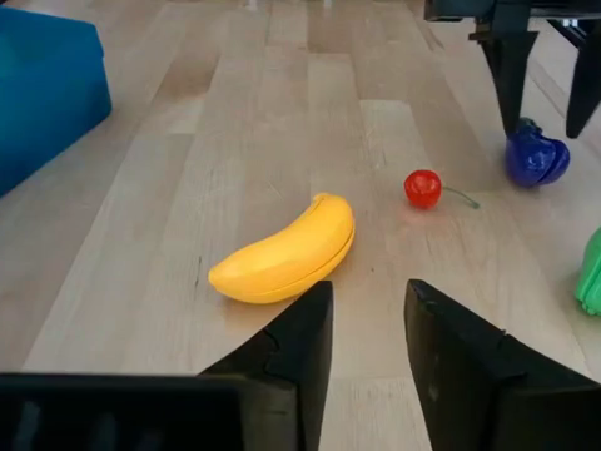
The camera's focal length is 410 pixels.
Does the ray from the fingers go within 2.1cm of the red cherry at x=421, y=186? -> Nope
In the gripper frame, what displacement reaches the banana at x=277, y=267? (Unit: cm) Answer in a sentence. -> Measured from the fingertips in the end effector's frame, the banana at x=277, y=267 lies 3.7cm to the left, 3.4cm down and 9.2cm forward.
